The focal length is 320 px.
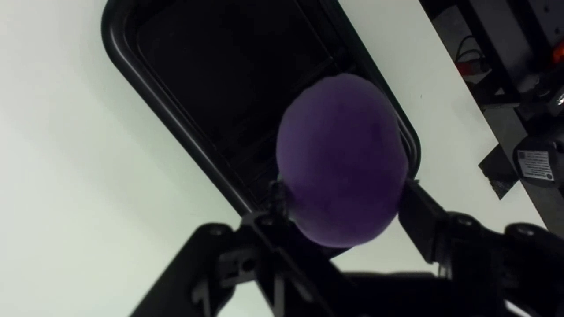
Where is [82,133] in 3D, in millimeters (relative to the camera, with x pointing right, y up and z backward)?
(-140, 18, -225)

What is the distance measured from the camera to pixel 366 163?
0.15 metres

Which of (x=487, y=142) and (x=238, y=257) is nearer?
(x=238, y=257)

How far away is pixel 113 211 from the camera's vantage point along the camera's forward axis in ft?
0.77

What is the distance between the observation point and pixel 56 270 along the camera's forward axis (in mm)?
229

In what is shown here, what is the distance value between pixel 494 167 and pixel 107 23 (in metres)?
0.36

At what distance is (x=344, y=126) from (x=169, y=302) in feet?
0.34

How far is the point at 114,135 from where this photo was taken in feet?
0.76

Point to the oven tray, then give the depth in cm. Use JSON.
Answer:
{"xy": [225, 66], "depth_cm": 24.2}

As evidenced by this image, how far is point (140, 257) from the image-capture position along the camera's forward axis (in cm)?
24.4

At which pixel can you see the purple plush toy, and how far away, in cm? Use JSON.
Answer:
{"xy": [341, 154], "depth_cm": 15.0}

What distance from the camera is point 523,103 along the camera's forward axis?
301 mm

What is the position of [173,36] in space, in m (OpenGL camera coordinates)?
(-0.079, 0.088, -0.231)

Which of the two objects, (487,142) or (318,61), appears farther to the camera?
(487,142)

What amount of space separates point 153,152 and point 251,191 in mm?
78

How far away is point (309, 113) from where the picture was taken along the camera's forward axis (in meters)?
0.16

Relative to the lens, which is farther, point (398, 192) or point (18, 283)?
point (18, 283)

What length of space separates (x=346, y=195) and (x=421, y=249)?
4.0 cm

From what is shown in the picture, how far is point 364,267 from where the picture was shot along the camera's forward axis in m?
0.30
